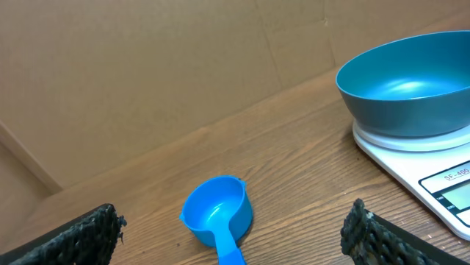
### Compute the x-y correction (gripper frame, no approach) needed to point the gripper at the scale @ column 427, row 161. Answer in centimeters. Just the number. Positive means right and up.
+20.5, -6.7

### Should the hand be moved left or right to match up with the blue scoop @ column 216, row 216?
left

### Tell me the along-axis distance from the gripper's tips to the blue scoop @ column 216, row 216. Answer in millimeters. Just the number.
175

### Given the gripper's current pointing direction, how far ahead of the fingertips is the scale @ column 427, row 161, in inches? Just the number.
5.7

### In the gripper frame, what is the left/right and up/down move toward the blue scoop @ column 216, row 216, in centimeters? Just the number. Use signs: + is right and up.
-2.7, -17.7

